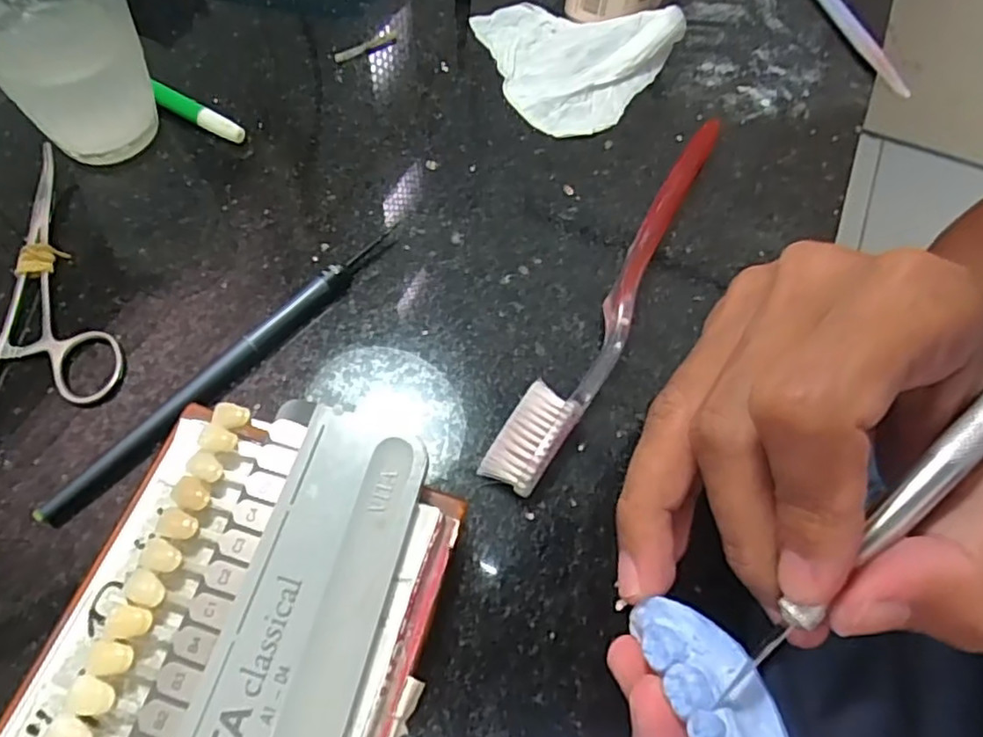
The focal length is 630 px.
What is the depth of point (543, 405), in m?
0.235
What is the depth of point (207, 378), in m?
0.224
